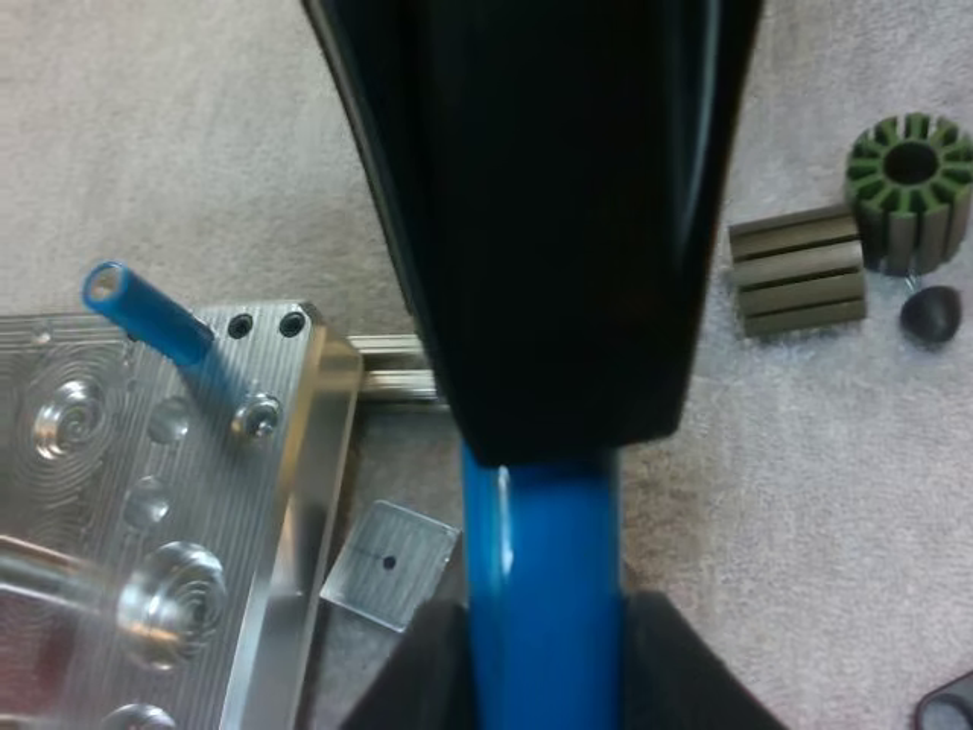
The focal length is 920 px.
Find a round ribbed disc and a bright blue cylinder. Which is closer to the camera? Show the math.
Round ribbed disc: pixel (909, 163), depth ≈ 31.0 cm
Bright blue cylinder: pixel (541, 520), depth ≈ 8.4 cm
Depths: 8.4 < 31.0
Closer to the camera: bright blue cylinder
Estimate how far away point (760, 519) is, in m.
0.313
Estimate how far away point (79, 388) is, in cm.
35.6
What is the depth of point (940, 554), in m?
0.292
